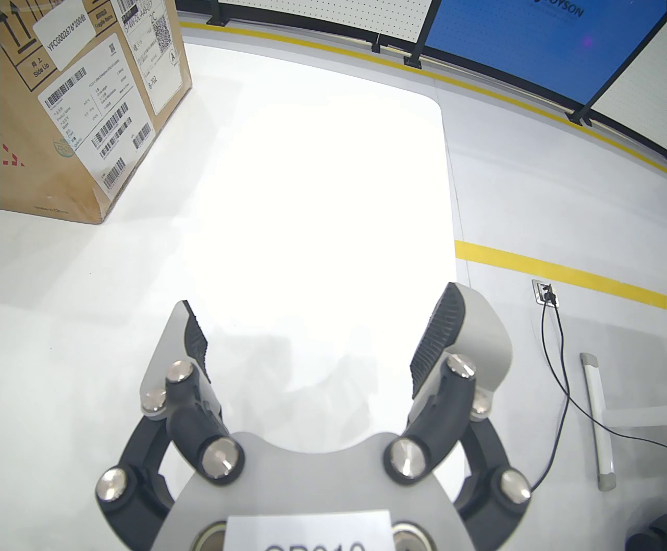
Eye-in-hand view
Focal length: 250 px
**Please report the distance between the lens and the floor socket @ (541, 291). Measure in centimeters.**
About 105.9 cm

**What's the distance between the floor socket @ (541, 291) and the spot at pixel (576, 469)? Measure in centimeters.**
About 65.9 cm

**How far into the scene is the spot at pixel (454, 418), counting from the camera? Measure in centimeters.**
About 6.4 cm

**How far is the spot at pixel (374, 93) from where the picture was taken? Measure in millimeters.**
About 362 mm

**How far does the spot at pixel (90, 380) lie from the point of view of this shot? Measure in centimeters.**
About 16.8 cm

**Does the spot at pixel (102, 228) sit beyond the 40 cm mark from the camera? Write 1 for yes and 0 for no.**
0

